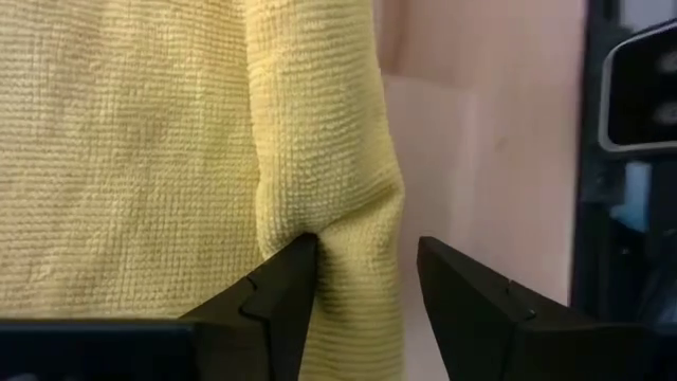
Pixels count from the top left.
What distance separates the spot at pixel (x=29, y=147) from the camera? It's about 3.3 in away.
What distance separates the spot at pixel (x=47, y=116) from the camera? It's about 3.3 in away.
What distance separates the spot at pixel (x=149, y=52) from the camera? It's about 3.6 in away.
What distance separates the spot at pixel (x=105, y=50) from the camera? It's about 3.5 in away.
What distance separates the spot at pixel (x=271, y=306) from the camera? It's about 2.5 in away.
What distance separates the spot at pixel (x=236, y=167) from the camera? It's about 3.9 in away.
